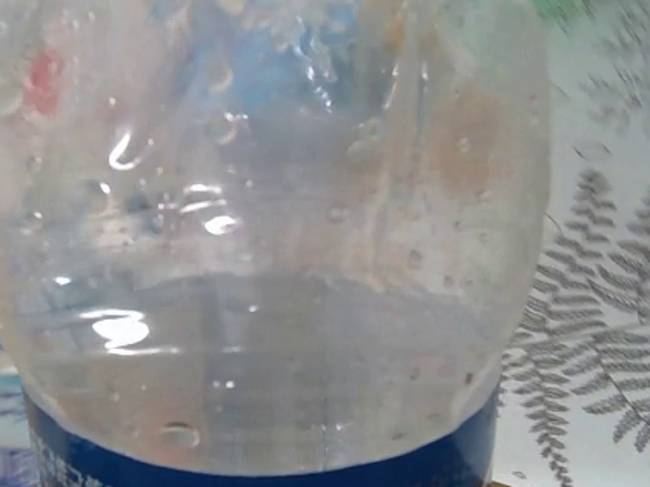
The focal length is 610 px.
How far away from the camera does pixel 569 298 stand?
0.193 metres

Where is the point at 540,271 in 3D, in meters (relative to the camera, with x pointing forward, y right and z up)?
(0.198, 0.068, -0.009)

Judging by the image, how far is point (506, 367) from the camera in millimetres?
198

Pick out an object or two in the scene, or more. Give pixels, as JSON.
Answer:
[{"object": "blue-label bottle", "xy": [252, 228]}]

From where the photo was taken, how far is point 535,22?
0.688 feet

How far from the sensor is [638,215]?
189mm

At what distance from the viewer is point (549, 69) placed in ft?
0.684

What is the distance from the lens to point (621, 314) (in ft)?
0.610

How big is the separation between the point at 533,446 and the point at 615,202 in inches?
3.10

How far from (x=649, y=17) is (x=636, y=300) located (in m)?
0.086

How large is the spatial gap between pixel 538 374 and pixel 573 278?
0.031 metres

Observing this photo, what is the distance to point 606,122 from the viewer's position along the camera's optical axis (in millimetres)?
198

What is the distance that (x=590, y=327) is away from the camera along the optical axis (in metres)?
0.189

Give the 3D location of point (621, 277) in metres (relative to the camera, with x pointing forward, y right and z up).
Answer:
(0.188, 0.088, -0.010)
